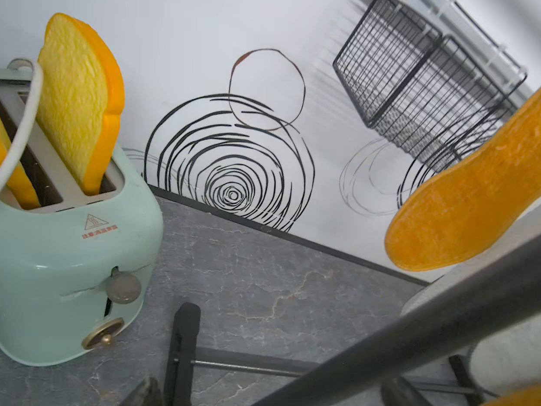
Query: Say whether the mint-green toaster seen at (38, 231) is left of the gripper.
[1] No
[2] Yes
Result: [2] Yes
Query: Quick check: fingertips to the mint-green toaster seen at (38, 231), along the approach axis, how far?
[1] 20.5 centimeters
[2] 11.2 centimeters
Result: [2] 11.2 centimeters
